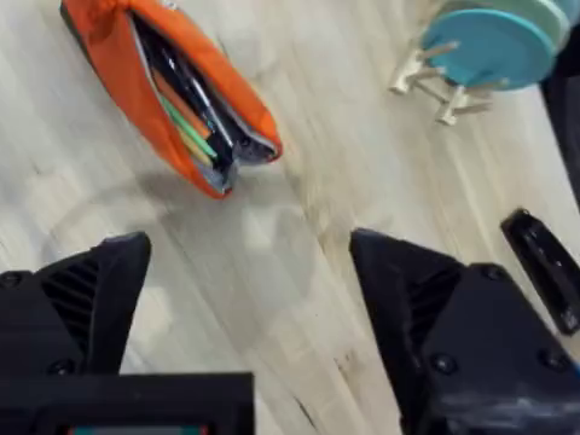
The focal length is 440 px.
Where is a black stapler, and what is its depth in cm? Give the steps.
Position in the image: (549, 272)
Opposite edges: (538, 293), (576, 266)
Size in pixels = sqrt((576 - 538)^2 + (293 - 266)^2) = 47 px
True size ≈ 5.8 cm
Distance from the camera = focal length * true size / size in pixels = 440 * 5.8 / 47 = 54.3 cm
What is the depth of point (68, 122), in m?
0.413
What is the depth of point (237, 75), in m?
0.362
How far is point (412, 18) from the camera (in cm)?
46.6
